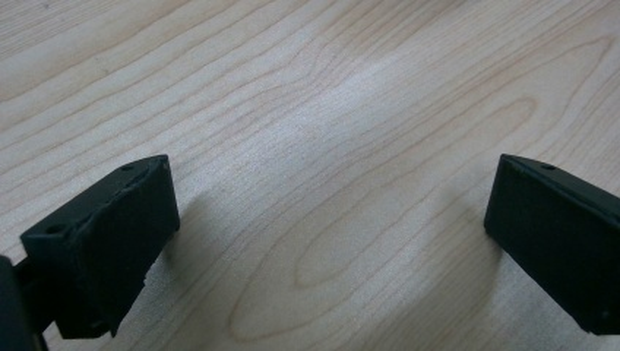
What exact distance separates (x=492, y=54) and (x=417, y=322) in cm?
10.3

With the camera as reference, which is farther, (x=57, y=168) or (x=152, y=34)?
(x=152, y=34)

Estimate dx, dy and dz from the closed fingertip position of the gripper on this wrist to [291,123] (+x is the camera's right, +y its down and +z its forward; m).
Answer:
(-0.011, -0.014, 0.003)

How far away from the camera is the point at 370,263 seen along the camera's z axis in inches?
3.71

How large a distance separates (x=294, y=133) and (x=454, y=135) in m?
0.055

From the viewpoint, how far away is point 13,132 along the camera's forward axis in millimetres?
107

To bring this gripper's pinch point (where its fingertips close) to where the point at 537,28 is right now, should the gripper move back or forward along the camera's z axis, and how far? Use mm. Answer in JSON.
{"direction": "forward", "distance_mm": 21}

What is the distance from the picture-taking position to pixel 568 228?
63 mm

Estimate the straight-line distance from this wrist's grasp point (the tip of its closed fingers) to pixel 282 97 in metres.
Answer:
0.029

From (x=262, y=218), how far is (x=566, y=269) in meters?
0.076

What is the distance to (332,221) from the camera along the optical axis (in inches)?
3.88

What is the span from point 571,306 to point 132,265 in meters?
0.090

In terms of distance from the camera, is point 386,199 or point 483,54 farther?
point 483,54

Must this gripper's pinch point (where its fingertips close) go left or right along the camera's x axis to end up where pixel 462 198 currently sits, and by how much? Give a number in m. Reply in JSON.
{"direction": "right", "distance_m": 0.044}

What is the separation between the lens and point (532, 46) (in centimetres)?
12.5

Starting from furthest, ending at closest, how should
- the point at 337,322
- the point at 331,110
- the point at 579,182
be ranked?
the point at 331,110 > the point at 337,322 > the point at 579,182

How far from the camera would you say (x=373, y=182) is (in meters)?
0.103

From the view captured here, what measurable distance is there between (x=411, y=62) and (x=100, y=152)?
0.380 ft

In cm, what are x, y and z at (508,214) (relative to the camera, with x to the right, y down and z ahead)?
(5.0, 1.0, 7.9)

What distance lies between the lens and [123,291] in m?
0.062

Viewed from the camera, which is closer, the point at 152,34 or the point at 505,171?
the point at 505,171

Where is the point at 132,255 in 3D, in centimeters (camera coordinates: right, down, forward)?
(-3.7, 1.7, 6.6)

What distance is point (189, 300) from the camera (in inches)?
3.54

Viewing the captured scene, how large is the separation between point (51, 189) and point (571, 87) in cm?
18.5

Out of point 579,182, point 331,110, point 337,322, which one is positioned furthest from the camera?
point 331,110

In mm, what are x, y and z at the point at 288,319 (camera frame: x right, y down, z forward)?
(-6, 40, 88)

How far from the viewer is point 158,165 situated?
0.076 metres
